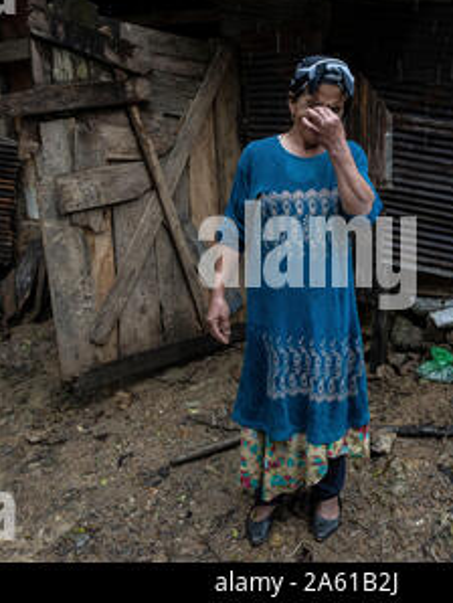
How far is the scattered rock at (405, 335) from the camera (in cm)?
447.7
